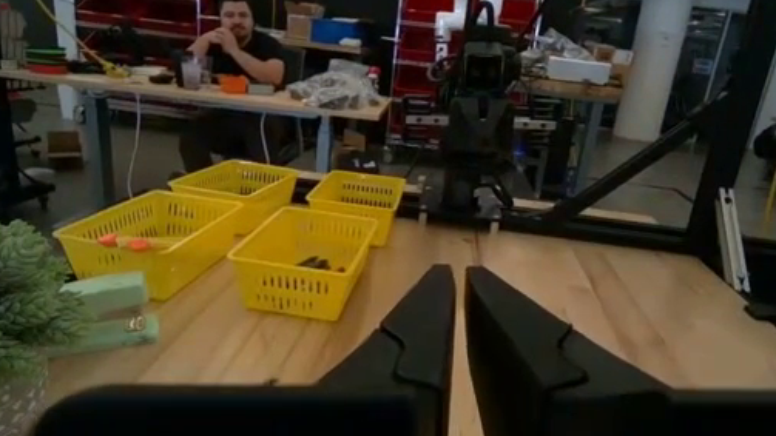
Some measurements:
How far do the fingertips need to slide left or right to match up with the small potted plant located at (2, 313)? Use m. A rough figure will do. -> 0.23 left
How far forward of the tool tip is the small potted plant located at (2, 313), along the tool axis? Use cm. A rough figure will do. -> 12
